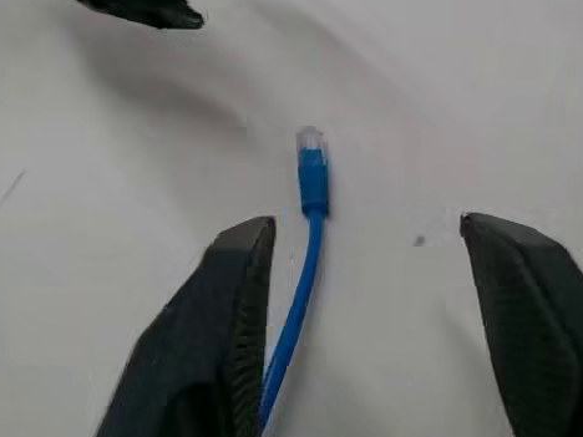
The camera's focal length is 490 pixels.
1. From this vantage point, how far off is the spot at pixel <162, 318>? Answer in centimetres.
6.9 cm from the camera.
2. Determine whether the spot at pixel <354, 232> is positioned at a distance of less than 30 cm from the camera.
yes
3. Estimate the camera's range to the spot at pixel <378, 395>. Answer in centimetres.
About 13.6 cm.
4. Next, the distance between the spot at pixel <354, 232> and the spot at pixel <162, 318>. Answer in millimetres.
It comes to 117 mm.
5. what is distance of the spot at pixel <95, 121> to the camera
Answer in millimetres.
223 mm or so.
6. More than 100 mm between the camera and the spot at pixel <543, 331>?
no
